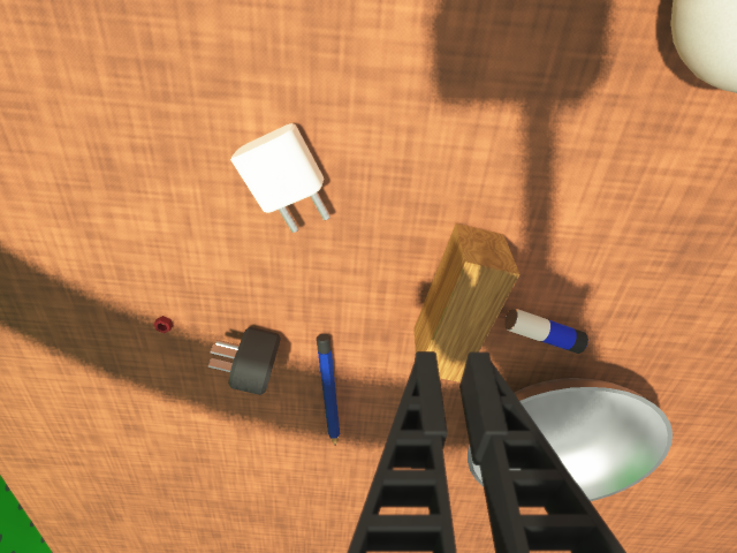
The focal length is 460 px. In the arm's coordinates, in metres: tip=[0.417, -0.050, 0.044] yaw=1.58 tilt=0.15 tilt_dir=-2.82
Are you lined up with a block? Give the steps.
Block: pixel (465, 297)
Going straight down, the gripper lands at: (424, 202)
Gap right in the picture ≈ 0.021 m
Gap up in the picture ≈ -0.032 m
Picture right, in the arm's axes = (cos(yaw), sin(yaw)) = (cos(1.58), sin(1.58)) = (-0.009, 1.000)
Picture up, in the arm's axes = (-sin(yaw), cos(yaw)) = (-1.000, -0.009)
Move = gap right · picture right + gap up · picture up = 0.021 · (-0.009, 1.000) + (-0.032) · (-1.000, -0.009) = (0.032, 0.021) m
Target = tip + move = (0.417, -0.050) + (0.032, 0.021) = (0.449, -0.029) m
Distance to move = √(0.032² + 0.021²) = 0.038 m
Lined up (within 0.02 m)? 0.038 ≥ 0.02, so no
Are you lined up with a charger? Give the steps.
Charger: pixel (281, 172)
Going straight down, the gripper lands at: (424, 202)
Gap right in the picture ≈ -0.071 m
Gap up in the picture ≈ 0.023 m
Picture right, in the arm's axes = (cos(yaw), sin(yaw)) = (cos(1.58), sin(1.58)) = (-0.009, 1.000)
Picture up, in the arm's axes = (-sin(yaw), cos(yaw)) = (-1.000, -0.009)
Move = gap right · picture right + gap up · picture up = -0.071 · (-0.009, 1.000) + 0.023 · (-1.000, -0.009) = (-0.022, -0.071) m
Target = tip + move = (0.417, -0.050) + (-0.022, -0.071) = (0.395, -0.121) m
Distance to move = √((-0.022)² + (-0.071)²) = 0.074 m
Lined up (within 0.02 m)? 0.074 ≥ 0.02, so no
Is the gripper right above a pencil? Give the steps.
Pencil: pixel (328, 385)
Going straight down, the gripper lands at: (424, 202)
Gap right in the picture ≈ -0.055 m
Gap up in the picture ≈ -0.136 m
Picture right, in the arm's axes = (cos(yaw), sin(yaw)) = (cos(1.58), sin(1.58)) = (-0.009, 1.000)
Picture up, in the arm's axes = (-sin(yaw), cos(yaw)) = (-1.000, -0.009)
Move = gap right · picture right + gap up · picture up = -0.055 · (-0.009, 1.000) + (-0.136) · (-1.000, -0.009) = (0.136, -0.054) m
Target = tip + move = (0.417, -0.050) + (0.136, -0.054) = (0.553, -0.104) m
Distance to move = √(0.136² + (-0.054)²) = 0.146 m
Lined up (within 0.02 m)? 0.146 ≥ 0.02, so no
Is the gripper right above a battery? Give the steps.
Battery: pixel (546, 331)
Going straight down, the gripper lands at: (424, 202)
Gap right in the picture ≈ 0.078 m
Gap up in the picture ≈ -0.076 m
Picture right, in the arm's axes = (cos(yaw), sin(yaw)) = (cos(1.58), sin(1.58)) = (-0.009, 1.000)
Picture up, in the arm's axes = (-sin(yaw), cos(yaw)) = (-1.000, -0.009)
Move = gap right · picture right + gap up · picture up = 0.078 · (-0.009, 1.000) + (-0.076) · (-1.000, -0.009) = (0.075, 0.079) m
Target = tip + move = (0.417, -0.050) + (0.075, 0.079) = (0.492, 0.029) m
Distance to move = √(0.075² + 0.079²) = 0.109 m
Lined up (within 0.02 m)? 0.109 ≥ 0.02, so no
